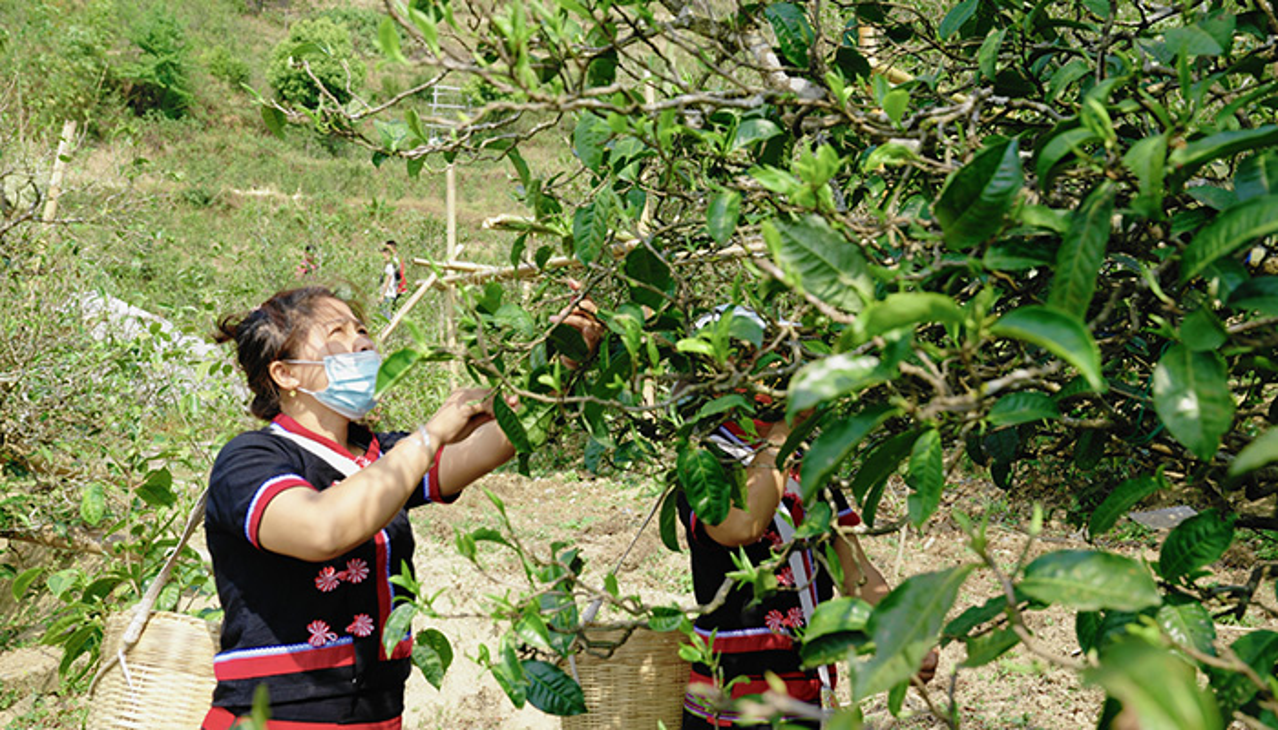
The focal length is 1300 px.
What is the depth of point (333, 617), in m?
1.852
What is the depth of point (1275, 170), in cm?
112.9
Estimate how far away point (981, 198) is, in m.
1.116
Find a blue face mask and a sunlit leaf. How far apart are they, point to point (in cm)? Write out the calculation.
Blue face mask: at (347, 382), depth ≈ 196.4 cm
Sunlit leaf: at (1089, 581), depth ≈ 104.0 cm
Gap in the image plane ≈ 81.2 cm
Depth gap = 196.4 - 104.0 = 92.4 cm
Total distance = √(gap in the image plane² + depth gap²) = √(81.2² + 92.4²) = 123.0 cm
